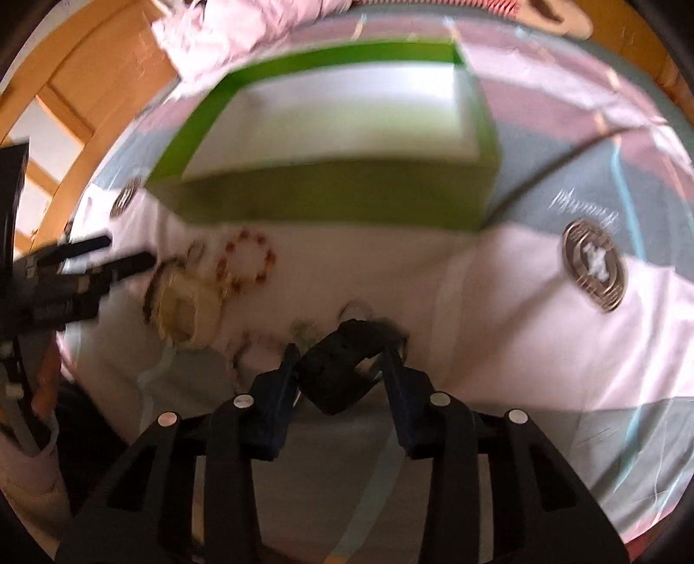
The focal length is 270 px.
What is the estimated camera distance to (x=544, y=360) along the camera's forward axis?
132 mm

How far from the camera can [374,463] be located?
5.37 inches

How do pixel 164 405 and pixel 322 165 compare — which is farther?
pixel 164 405

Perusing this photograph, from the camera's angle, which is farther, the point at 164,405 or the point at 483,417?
the point at 164,405

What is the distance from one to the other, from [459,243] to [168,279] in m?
0.261

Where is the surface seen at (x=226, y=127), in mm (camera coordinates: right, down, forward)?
(-154, -206, 285)

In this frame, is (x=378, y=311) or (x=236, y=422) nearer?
(x=236, y=422)

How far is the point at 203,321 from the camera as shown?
19.0cm

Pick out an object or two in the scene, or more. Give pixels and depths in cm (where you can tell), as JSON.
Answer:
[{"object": "thin ring", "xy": [356, 310]}, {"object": "black watch", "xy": [342, 374], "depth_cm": 11.0}]

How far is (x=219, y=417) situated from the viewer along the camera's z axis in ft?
0.218

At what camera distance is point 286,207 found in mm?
193

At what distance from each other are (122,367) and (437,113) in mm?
429

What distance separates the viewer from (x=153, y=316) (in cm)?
21.3

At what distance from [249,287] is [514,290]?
0.633 feet

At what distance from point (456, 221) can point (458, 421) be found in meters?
0.136

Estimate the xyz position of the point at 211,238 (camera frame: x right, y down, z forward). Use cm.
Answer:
(-12.4, -4.2, 22.8)

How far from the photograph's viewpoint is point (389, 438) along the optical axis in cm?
14.1

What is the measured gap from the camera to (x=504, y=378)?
0.137 meters
